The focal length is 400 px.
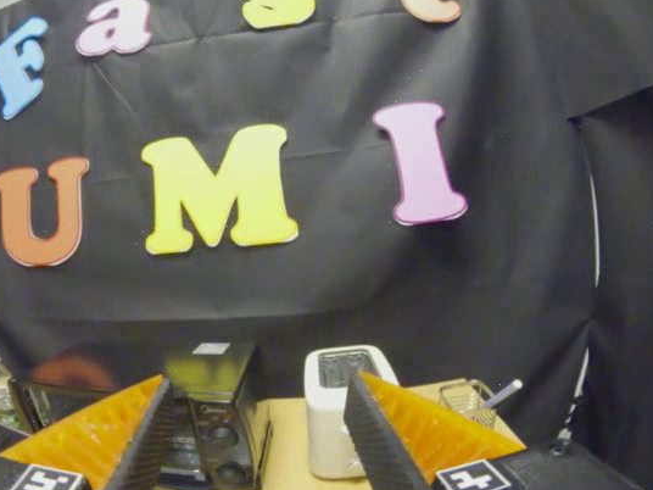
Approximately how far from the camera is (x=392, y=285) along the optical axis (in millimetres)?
863

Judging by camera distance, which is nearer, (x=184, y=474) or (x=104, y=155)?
(x=184, y=474)

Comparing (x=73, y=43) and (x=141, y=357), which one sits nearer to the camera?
(x=141, y=357)

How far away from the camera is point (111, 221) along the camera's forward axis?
82.0cm

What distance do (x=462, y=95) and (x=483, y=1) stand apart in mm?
368

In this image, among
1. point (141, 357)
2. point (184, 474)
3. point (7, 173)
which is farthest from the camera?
point (7, 173)

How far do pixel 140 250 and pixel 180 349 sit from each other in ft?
1.12

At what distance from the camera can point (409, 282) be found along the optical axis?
86.3 centimetres

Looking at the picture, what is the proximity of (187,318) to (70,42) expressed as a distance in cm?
91.2

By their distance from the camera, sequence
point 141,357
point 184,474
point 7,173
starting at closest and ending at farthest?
point 184,474, point 141,357, point 7,173

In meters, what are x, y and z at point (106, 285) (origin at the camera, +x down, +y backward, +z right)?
(0.117, -0.817, -0.516)

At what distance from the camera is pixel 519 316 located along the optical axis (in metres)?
0.87

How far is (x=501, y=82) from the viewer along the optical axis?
847 millimetres

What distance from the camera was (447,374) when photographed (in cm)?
87.5

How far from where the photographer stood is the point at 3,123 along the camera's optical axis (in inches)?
28.85

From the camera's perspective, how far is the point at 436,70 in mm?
849

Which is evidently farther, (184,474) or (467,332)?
(467,332)

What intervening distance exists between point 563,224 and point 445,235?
1.092ft

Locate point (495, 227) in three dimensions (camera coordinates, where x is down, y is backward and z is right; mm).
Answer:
(-42, -859, 400)

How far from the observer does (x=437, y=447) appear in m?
0.10

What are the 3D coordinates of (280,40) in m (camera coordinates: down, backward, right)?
(-0.566, -0.834, -0.087)

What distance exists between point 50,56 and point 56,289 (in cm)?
73.1

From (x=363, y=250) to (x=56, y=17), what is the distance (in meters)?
1.11
